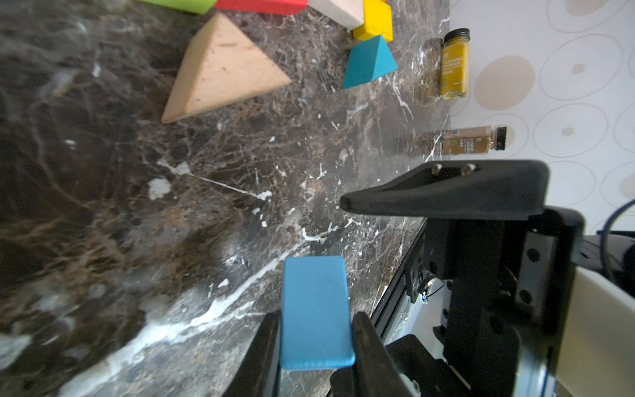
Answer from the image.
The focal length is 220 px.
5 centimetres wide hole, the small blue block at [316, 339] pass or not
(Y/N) Y.
